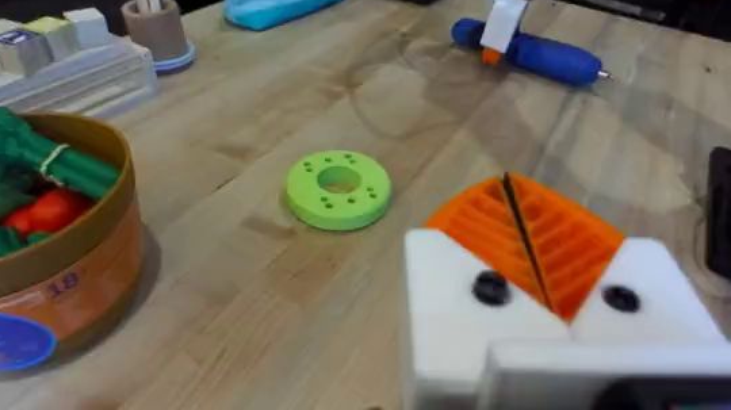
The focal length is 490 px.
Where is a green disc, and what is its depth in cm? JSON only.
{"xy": [337, 186], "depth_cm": 43.2}
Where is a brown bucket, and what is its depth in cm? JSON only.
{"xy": [61, 283], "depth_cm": 25.5}
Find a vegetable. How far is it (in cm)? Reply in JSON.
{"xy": [61, 206], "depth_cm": 30.1}
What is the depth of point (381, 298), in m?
0.347
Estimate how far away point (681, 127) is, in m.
0.572
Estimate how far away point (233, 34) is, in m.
0.673
